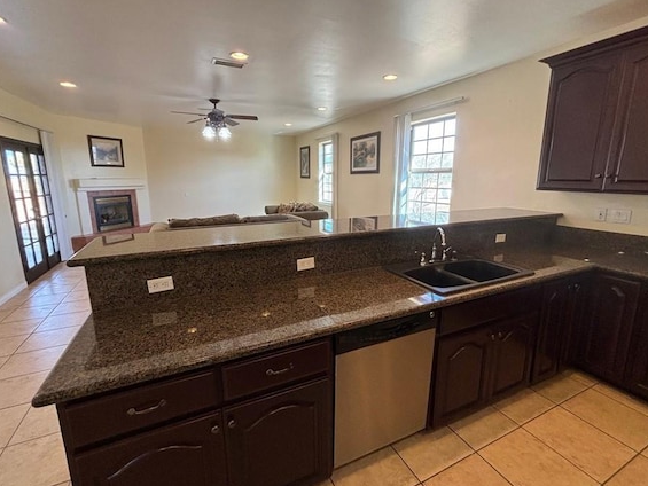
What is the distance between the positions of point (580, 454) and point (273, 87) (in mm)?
4210

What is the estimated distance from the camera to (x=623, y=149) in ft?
6.59

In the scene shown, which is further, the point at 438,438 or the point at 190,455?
the point at 438,438

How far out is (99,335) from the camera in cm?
120

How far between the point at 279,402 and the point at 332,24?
8.02ft

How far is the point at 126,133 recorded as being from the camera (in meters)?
6.28

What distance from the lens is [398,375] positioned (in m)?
1.52

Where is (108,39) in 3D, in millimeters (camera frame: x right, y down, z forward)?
(-1709, -1616, 2377)

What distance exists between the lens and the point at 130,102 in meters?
4.39

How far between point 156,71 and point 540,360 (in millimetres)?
4193

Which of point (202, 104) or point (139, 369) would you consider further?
point (202, 104)

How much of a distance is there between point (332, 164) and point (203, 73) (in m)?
3.48

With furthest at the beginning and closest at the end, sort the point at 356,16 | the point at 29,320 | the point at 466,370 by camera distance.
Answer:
the point at 29,320
the point at 356,16
the point at 466,370

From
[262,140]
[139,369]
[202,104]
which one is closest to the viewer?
[139,369]

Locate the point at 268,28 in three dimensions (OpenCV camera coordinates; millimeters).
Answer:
(-410, -1603, 2231)

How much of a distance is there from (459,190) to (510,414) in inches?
98.6

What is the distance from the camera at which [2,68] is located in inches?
118

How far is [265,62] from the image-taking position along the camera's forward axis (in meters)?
2.92

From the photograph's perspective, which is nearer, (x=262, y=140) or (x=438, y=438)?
(x=438, y=438)

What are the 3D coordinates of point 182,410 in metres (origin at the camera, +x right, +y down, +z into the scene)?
(-0.49, 0.58, 1.08)

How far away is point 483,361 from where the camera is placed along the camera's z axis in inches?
69.6

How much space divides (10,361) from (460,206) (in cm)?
458

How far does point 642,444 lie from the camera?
5.65 ft
